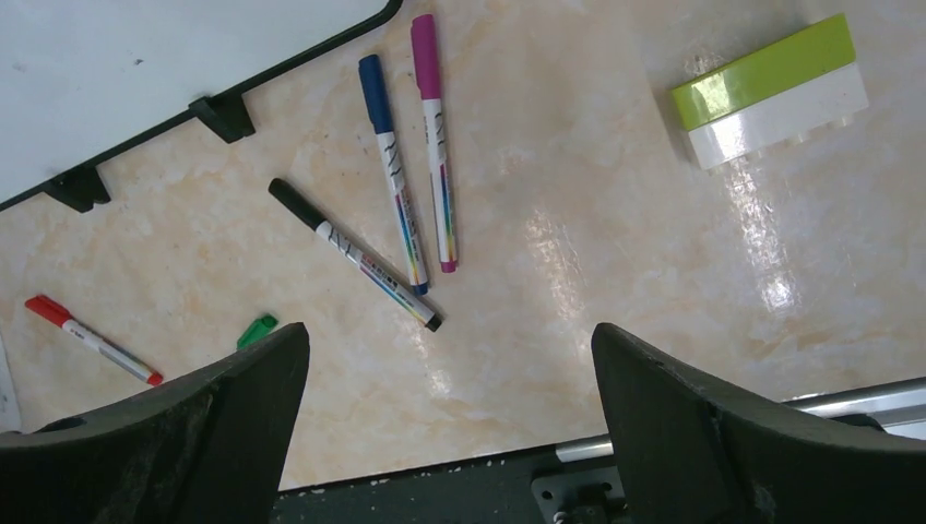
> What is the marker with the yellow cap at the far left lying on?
Its cap is red, not yellow; it lies on a beige marbled surface.
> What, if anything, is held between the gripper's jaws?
The gripper isn't holding anything between its jaws.
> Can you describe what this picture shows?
Two black gripper jaws are over a glossy beige marbled surface with several colored markers, a green-and-white block and part of a dark-edged white board.
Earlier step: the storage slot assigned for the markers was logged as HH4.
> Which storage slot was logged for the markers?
The markers were assigned to storage slot HH4.
> Tell me the along-axis distance from the gripper's tips to the black marker at (353,254). [m] Leave out the unit.
0.119
> Along the approach axis only, how far from the fingertips to the green-and-white block at (769,90) in m? Leave out the unit.
0.101
> How far sideways must you move the gripper to be aligned with the green-and-white block at (769,90) in m?
right by 0.132
